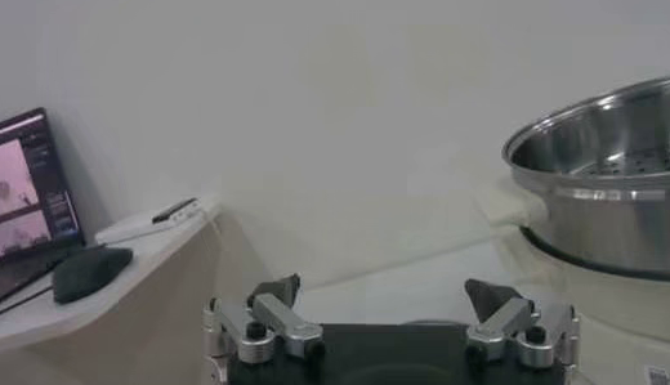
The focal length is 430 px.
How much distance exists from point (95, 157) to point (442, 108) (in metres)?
0.609

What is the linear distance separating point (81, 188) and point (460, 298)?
68.7cm

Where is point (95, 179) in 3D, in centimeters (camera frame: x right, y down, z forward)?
(-42.7, -2.4, 79.3)

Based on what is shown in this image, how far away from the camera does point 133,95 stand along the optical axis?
0.735 m

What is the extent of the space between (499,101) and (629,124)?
0.227 meters

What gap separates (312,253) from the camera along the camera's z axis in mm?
766

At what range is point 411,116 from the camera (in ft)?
2.193

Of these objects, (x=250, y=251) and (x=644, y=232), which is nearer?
(x=644, y=232)

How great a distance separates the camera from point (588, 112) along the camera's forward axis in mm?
443

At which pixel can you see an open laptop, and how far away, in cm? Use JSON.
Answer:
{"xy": [5, 207], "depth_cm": 79.5}

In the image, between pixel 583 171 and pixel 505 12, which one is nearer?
pixel 583 171

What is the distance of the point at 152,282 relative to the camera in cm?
83.4

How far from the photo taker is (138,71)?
2.367 feet

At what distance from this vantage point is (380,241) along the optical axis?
0.738 metres

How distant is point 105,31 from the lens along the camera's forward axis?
2.335 feet

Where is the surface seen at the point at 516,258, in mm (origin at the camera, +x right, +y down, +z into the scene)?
(168, 61, 381)

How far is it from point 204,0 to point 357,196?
1.297 ft
